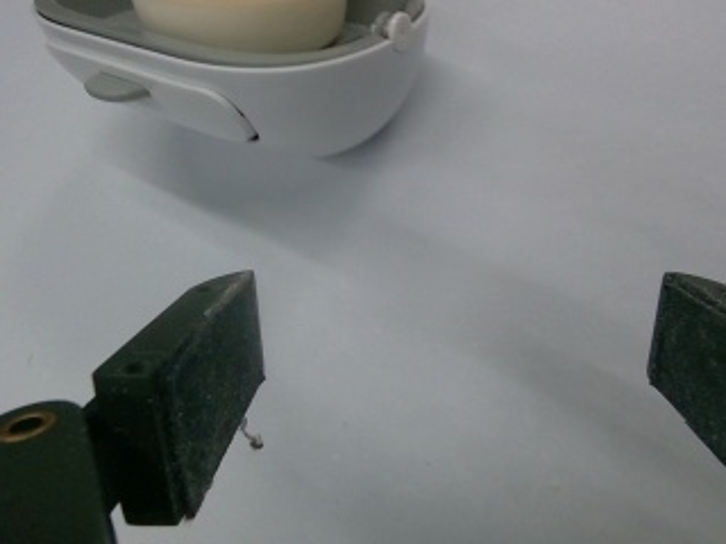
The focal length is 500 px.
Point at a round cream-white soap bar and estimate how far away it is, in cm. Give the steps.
Position in the image: (246, 26)
Opposite edges: (146, 26), (341, 26)
Apparent size = 341 - 146 = 195 px
True size ≈ 6.1 cm
Distance from the camera = focal length * true size / apparent size = 500 * 6.1 / 195 = 15.6 cm
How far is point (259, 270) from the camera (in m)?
0.174
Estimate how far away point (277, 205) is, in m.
0.183
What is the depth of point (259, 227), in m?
0.181
